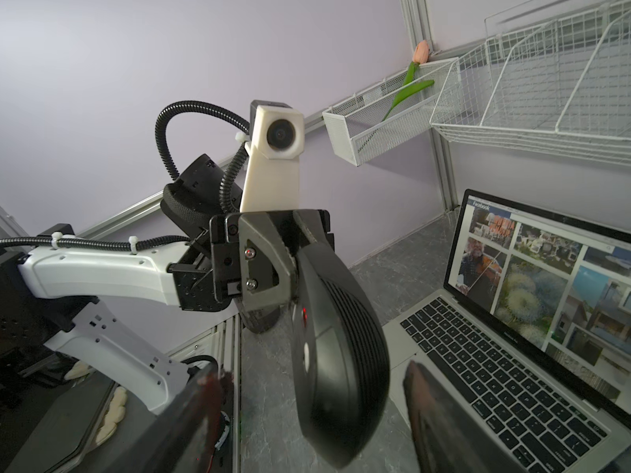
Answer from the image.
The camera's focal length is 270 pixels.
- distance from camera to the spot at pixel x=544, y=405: 36.6cm.
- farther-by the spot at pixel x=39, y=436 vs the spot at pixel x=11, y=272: 42.8cm.
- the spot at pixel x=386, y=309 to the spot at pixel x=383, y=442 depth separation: 19.2cm.
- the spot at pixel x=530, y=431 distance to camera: 35.2cm.
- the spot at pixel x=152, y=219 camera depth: 64.1cm.
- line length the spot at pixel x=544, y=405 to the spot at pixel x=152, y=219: 79.7cm.
